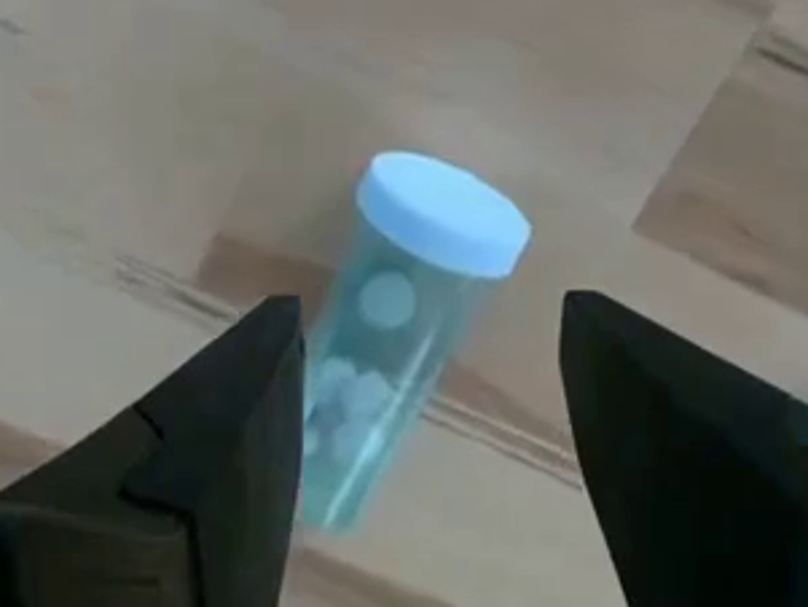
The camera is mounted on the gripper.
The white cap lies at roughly 14.1 cm from the camera.
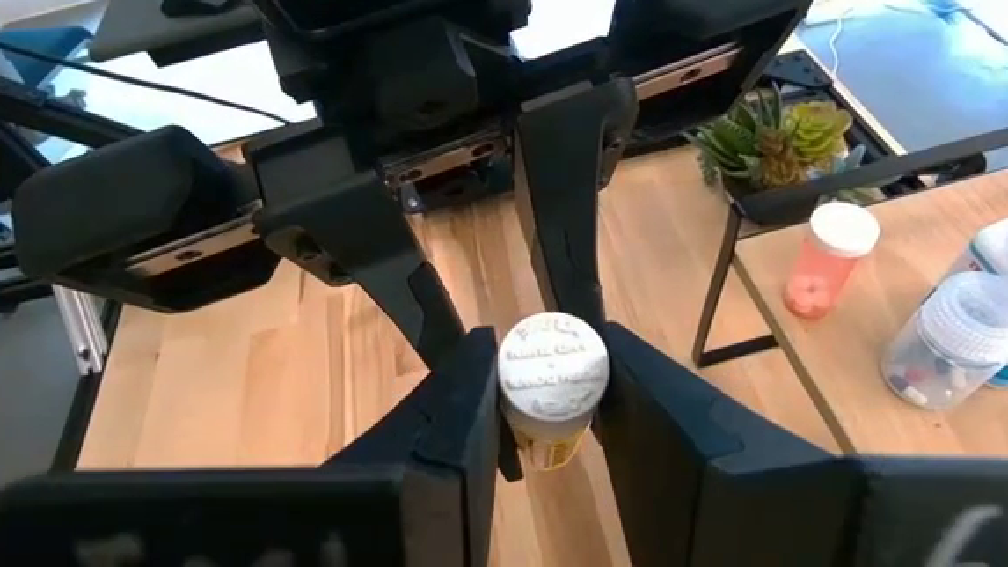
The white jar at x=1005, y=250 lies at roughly 21.9 cm from the camera.
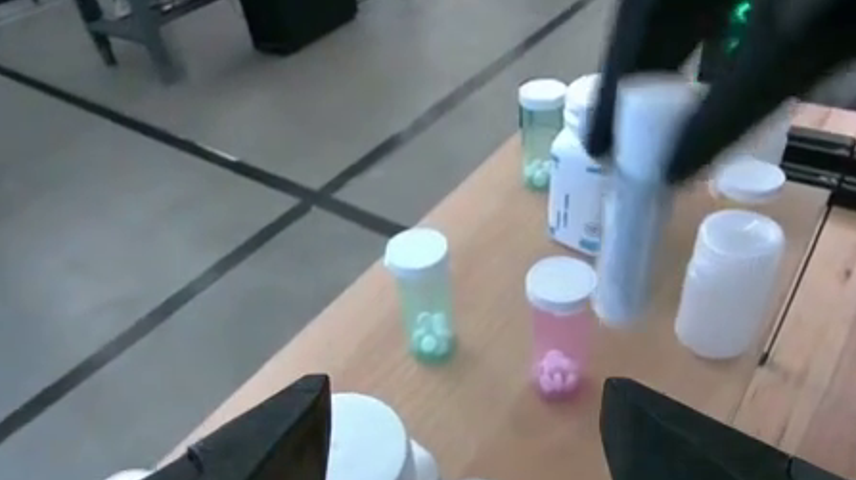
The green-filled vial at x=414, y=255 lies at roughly 25.9 cm from the camera.
